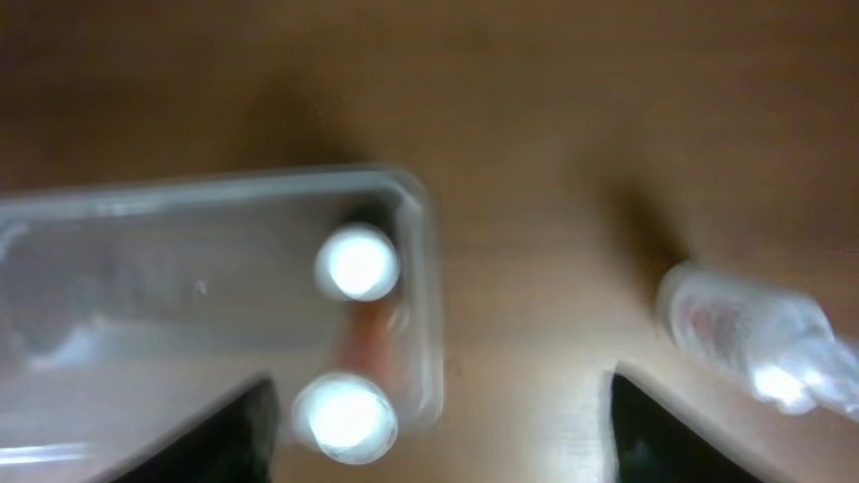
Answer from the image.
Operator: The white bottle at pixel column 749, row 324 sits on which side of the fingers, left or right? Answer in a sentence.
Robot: Aligning the TCP with the white bottle at pixel column 749, row 324 requires a shift to the right.
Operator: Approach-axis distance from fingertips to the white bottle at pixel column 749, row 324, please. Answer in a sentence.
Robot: In the gripper's forward direction, the gap from the tips to the white bottle at pixel column 749, row 324 measures 0.132 m.
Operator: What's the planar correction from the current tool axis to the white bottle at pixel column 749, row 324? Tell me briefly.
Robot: Move 0.183 m right and 0.074 m down.
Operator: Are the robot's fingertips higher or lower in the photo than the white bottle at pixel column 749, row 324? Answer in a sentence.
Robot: The robot's fingertips are lower in the photo.
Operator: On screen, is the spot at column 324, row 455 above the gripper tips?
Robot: No.
